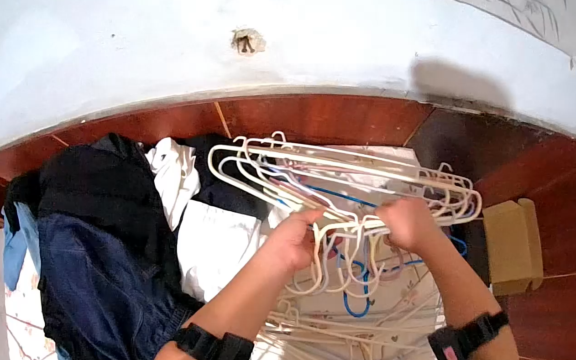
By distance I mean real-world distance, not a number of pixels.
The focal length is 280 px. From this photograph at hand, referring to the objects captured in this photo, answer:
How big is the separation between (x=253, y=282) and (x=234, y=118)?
0.319m

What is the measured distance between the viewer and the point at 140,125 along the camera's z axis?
0.531 meters

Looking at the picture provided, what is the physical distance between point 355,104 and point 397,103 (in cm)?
7.9

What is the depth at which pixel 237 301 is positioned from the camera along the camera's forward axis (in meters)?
0.308

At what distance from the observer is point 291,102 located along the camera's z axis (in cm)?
48.7

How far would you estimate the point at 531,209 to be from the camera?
935 mm

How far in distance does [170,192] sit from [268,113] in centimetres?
25.0

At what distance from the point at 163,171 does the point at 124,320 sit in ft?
0.993

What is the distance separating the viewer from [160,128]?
541 millimetres

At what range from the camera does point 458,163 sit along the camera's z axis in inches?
46.98

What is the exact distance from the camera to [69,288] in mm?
397

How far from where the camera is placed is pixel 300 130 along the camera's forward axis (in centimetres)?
57.8

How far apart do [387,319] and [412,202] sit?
241 mm

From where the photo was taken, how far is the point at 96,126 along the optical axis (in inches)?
20.26

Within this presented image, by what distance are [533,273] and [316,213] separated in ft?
3.851

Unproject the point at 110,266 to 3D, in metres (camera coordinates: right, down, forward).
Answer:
(-0.325, 0.146, 0.419)

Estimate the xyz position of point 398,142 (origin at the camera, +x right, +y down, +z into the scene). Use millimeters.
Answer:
(255, -94, 616)

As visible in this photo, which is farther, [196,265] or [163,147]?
[163,147]

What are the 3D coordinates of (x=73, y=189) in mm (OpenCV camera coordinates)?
(-469, 2, 484)
